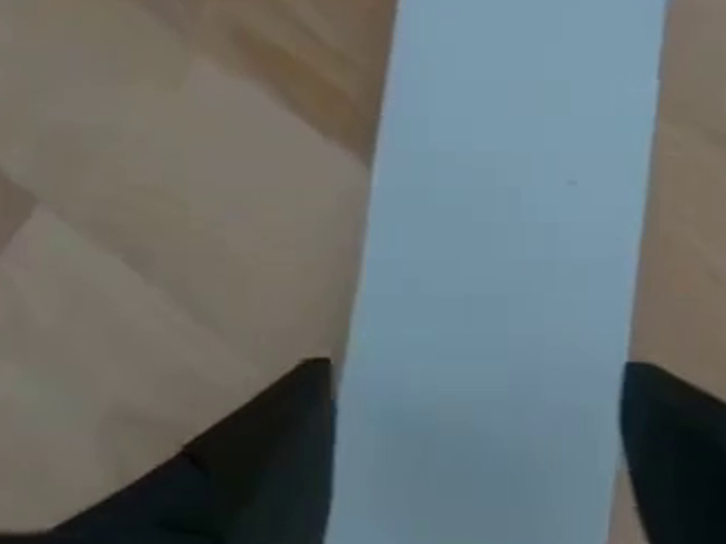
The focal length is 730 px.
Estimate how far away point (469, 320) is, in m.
0.137
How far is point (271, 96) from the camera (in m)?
0.153
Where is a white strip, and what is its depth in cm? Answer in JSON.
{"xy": [487, 347], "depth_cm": 13.6}
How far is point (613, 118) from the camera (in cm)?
14.4
